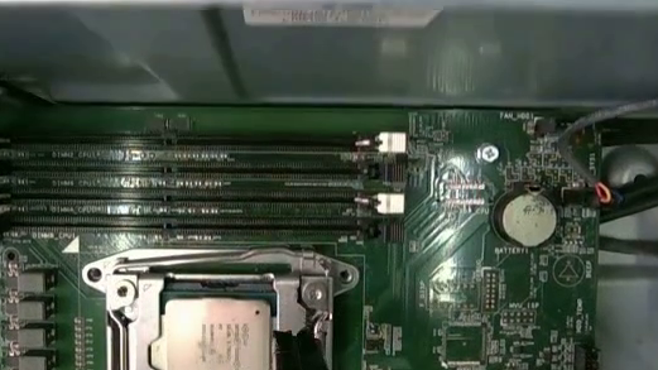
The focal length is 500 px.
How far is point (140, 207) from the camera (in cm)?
18.5
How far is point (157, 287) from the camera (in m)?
0.180
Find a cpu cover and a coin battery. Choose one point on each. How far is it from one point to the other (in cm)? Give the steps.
Cpu cover: at (125, 304), depth: about 18.3 cm
Coin battery: at (527, 217), depth: about 18.1 cm
Offset in the image plane: about 15.0 cm
Depth offset = 18.3 - 18.1 = 0.2 cm
Total distance = sqrt(offset in the image plane^2 + depth offset^2) = sqrt(15.0^2 + 0.2^2) = 15.0 cm
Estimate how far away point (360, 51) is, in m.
0.100
